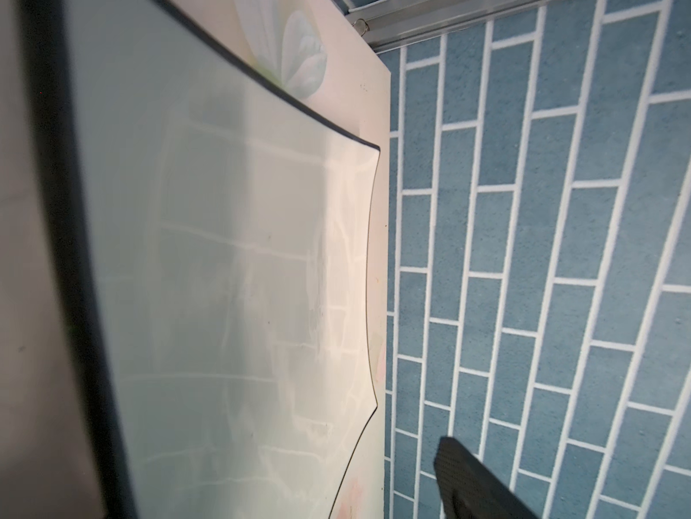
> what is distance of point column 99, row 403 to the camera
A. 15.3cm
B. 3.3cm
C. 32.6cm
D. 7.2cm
D
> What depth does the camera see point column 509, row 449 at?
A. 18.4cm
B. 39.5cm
B
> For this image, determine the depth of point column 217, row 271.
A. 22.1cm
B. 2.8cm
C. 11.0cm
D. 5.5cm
C
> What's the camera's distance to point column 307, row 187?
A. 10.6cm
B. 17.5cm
B
